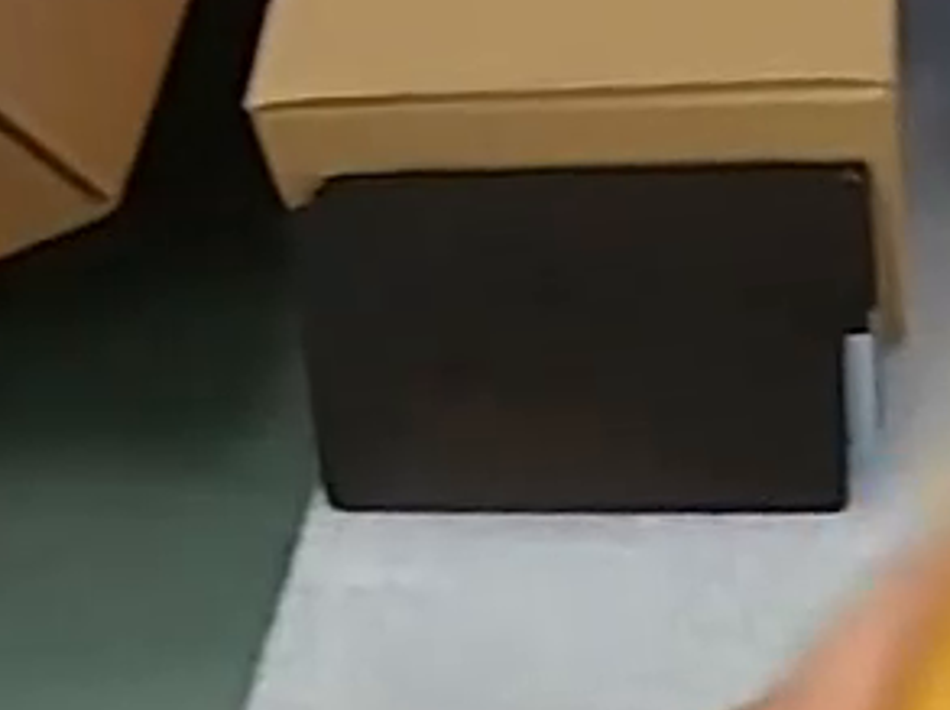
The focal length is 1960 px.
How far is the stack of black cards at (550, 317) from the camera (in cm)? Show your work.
Opposite edges: (300, 328), (871, 328)
Actual size ≈ 9.0 cm
Apparent size = 871 − 300 = 571 px
Depth = focal length × actual size ÷ apparent size = 1960 × 9.0 ÷ 571 = 30.9 cm
